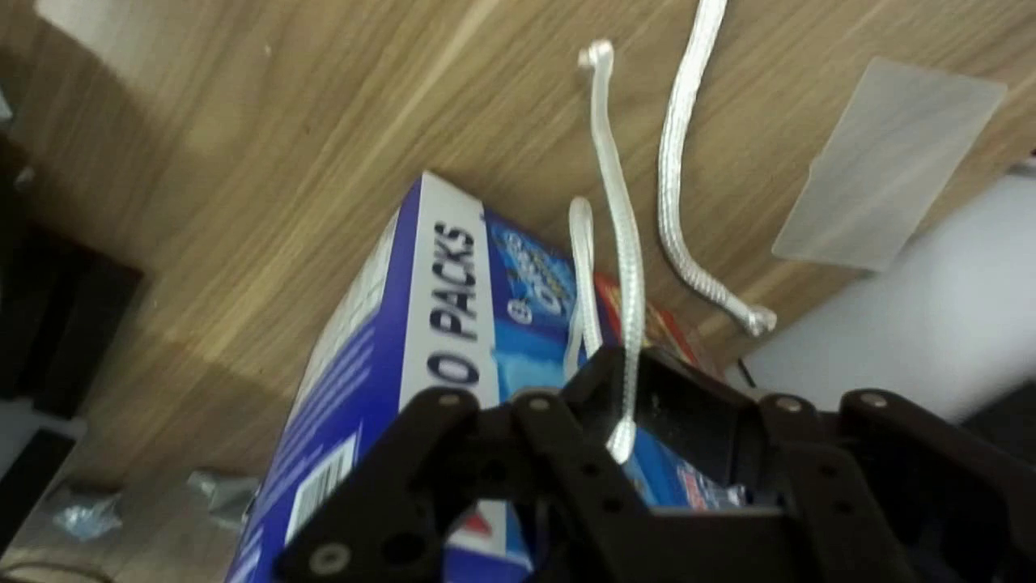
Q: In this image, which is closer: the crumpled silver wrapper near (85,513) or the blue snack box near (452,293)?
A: the blue snack box
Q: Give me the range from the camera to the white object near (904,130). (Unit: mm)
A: ~363 mm
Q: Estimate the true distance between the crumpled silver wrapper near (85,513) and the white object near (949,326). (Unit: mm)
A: ~679 mm
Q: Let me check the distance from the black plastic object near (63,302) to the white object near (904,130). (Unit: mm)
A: ~538 mm
